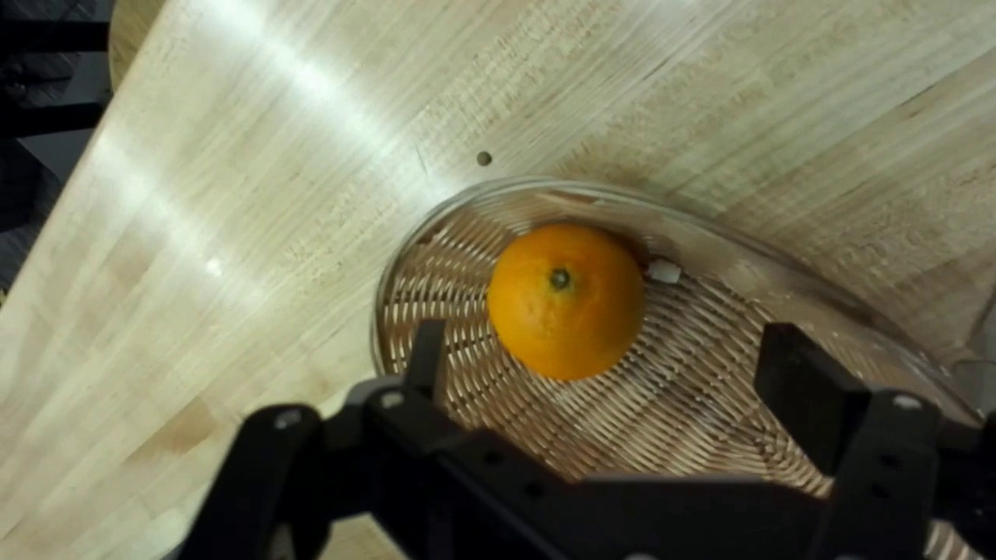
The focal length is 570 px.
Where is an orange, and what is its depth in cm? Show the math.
Location: (566, 308)
Edges: (565, 222), (565, 381)
Apparent size = 381 - 222 = 159 px
Real size ≈ 5.8 cm
Distance = focal length * real size / apparent size = 570 * 5.8 / 159 = 20.8 cm
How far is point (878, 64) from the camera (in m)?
0.18
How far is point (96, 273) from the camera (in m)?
0.38
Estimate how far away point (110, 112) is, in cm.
32.2
